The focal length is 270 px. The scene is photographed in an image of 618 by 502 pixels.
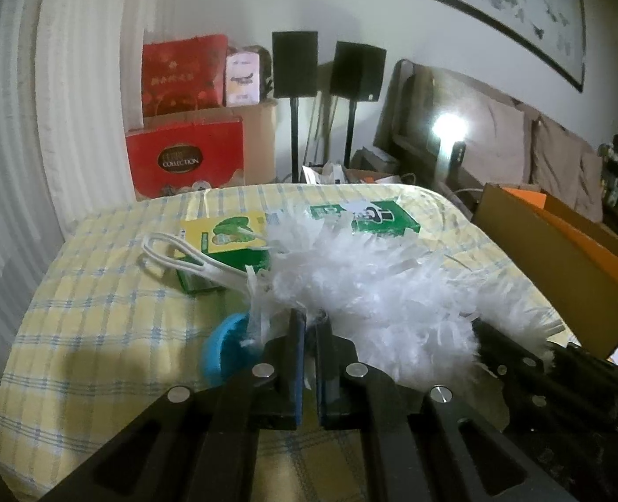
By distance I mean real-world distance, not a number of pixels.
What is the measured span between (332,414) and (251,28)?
1179mm

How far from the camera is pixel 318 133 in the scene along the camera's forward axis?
3.570 feet

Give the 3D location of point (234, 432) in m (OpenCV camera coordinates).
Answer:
(-0.017, 0.042, 0.051)

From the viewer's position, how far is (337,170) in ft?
2.53

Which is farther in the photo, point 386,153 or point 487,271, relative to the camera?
point 386,153

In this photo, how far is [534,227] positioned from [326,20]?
1.05m

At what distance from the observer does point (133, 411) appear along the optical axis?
5.15 inches

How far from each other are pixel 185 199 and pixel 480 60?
4.760ft

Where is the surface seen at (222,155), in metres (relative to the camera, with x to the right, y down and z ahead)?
(-0.212, -0.234, 0.615)

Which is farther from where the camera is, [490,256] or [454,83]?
[454,83]

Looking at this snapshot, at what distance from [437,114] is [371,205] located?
0.82m

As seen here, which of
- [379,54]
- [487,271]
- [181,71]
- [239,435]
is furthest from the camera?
[379,54]

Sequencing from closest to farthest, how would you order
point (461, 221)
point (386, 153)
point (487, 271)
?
1. point (487, 271)
2. point (461, 221)
3. point (386, 153)

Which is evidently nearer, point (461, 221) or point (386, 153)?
point (461, 221)

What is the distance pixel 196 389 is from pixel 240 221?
151 mm

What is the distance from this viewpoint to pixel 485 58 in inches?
34.56

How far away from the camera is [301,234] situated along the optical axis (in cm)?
13.5

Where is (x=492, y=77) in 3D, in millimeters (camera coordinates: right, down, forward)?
(953, -890, 937)

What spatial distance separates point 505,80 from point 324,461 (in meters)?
1.68

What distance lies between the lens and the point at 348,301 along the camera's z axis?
0.373 feet

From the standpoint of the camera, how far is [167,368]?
16.3 cm

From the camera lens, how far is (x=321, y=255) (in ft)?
0.41

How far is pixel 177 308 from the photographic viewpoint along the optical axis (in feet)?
0.69
